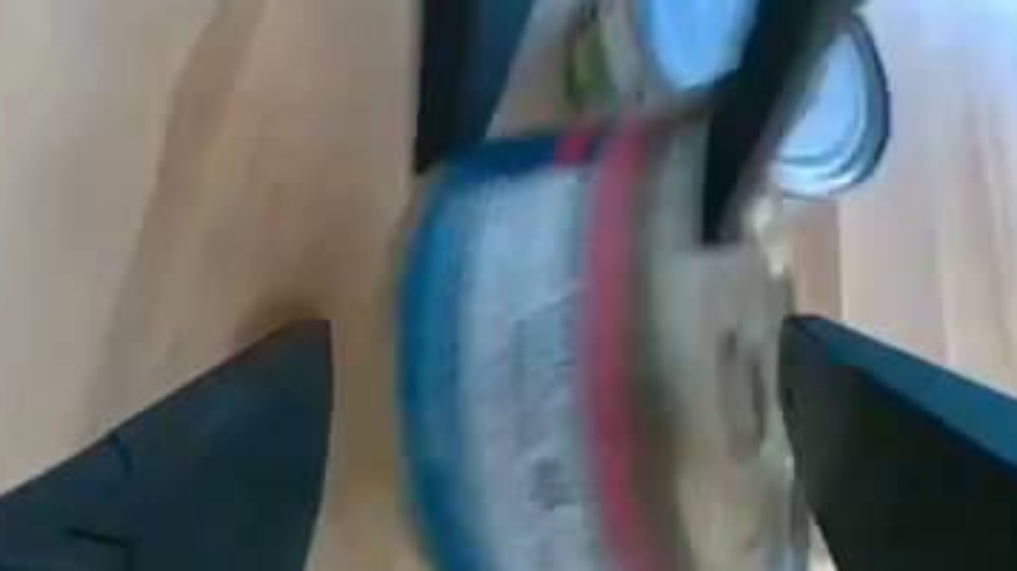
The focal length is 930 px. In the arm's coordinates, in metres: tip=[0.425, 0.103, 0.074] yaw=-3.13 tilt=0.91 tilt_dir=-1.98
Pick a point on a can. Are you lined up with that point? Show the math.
Can: pixel (612, 521)
Where the gripper would land, going straight down: (505, 381)
Gap right in the image ~ 0.016 m
Gap up in the image ~ -0.017 m
Image right, in the arm's axes = (cos(yaw), sin(yaw)) = (cos(-3.13), sin(-3.13)) = (-1.000, -0.012)
Image up, in the arm's axes = (-sin(yaw), cos(yaw)) = (0.012, -1.000)
Move = gap right * image right + gap up * image up = 0.016 * (-1.000, -0.012) + (-0.017) * (0.012, -1.000) = (-0.016, 0.017) m
New position = tip + move = (0.425, 0.103) + (-0.016, 0.017) = (0.409, 0.120) m
Distance to move = sqrt((-0.016)**2 + 0.017**2) = 0.023 m
Lined up (within 0.02 m)? 0.023 >= 0.02, so no
